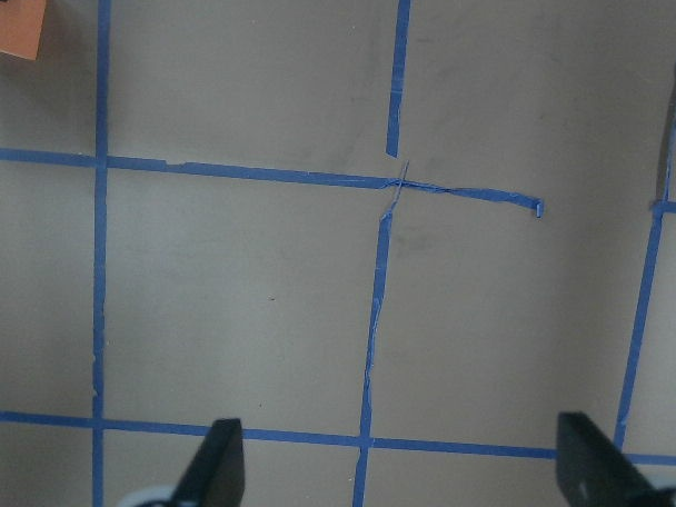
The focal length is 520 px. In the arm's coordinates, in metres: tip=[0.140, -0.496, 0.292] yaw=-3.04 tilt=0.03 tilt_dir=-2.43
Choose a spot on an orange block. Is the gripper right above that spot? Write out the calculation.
Orange block: pixel (20, 15)
Where the gripper would land: (366, 278)
Error right in the picture: about -0.260 m
Error up in the picture: about 0.213 m
Picture right, in the arm's axes = (cos(yaw), sin(yaw)) = (cos(-3.04), sin(-3.04)) = (-0.995, -0.101)
Picture up, in the arm's axes = (-sin(yaw), cos(yaw)) = (0.101, -0.995)
Move = error right * picture right + error up * picture up = -0.260 * (-0.995, -0.101) + 0.213 * (0.101, -0.995) = (0.280, -0.186) m
Goal = tip + move = (0.140, -0.496) + (0.280, -0.186) = (0.420, -0.682) m
Distance to move = sqrt(0.280^2 + (-0.186)^2) = 0.336 m
Lined up (within 0.02 m)? 0.336 >= 0.02, so no
